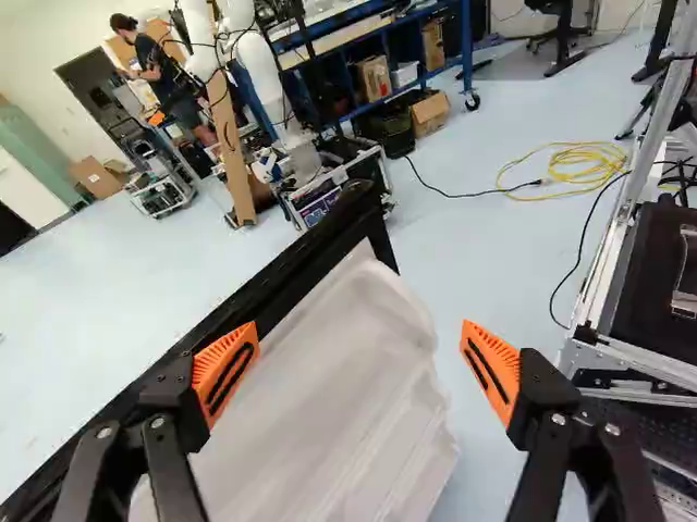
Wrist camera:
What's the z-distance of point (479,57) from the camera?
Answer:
3.55 metres
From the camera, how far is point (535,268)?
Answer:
1.08 metres
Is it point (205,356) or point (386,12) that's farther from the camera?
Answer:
Point (386,12)
